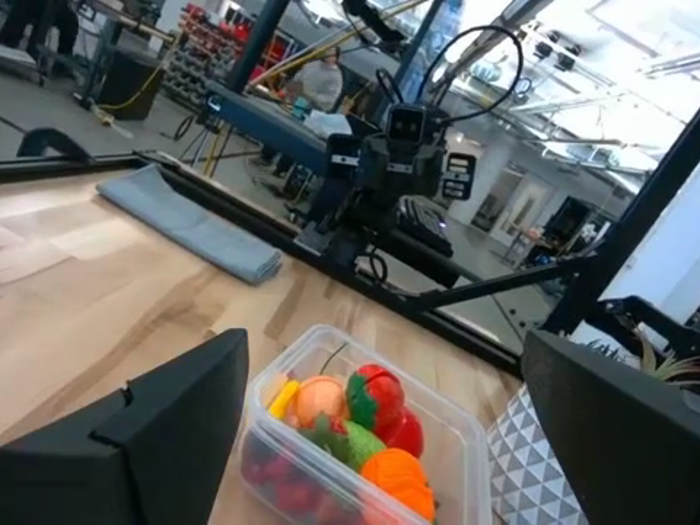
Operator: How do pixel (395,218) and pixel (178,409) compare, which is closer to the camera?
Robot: Pixel (178,409).
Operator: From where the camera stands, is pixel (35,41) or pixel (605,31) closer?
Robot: Pixel (35,41).
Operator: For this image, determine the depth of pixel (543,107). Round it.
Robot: 4.7 m.
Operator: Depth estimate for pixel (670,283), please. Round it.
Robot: 3.6 m.
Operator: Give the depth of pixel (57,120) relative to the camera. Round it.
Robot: 2.7 m.
